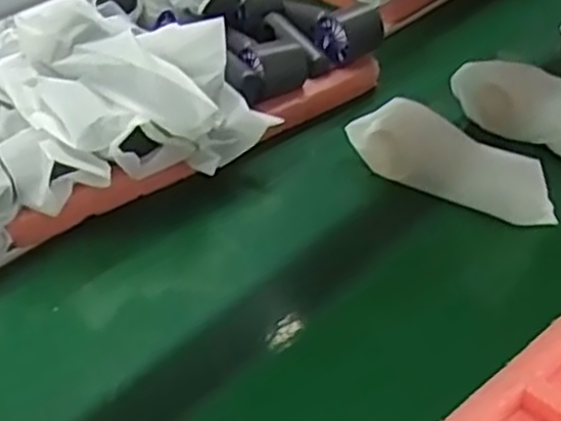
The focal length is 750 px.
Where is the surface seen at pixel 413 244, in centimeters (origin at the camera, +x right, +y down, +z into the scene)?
(11.7, 3.0, 66.9)

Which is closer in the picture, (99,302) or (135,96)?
(135,96)

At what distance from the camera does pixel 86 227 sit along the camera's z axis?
27.44 inches

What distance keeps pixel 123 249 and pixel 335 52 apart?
1.001 ft

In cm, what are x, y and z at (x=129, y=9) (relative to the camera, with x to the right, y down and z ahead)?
(-16.1, -21.4, 80.9)

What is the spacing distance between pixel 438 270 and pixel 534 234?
88 millimetres

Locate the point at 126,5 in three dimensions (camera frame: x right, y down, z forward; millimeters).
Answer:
(-164, -217, 807)

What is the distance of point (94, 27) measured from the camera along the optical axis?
0.66 m

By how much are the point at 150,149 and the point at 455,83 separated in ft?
1.06

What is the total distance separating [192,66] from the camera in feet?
2.21

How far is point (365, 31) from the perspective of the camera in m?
0.80

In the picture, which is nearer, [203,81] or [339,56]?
[203,81]

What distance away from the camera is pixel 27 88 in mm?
647

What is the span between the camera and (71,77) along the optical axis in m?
0.66

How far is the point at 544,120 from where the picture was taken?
71.6cm

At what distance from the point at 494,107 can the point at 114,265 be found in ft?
1.31

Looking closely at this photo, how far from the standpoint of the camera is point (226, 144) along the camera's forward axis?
684 millimetres

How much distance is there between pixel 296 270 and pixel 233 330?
0.279 feet

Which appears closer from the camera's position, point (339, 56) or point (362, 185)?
point (362, 185)

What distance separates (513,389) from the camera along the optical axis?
491mm

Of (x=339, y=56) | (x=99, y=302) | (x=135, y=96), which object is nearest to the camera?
(x=135, y=96)

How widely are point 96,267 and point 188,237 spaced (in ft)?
0.30

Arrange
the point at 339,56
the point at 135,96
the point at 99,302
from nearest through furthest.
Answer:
the point at 135,96 → the point at 99,302 → the point at 339,56
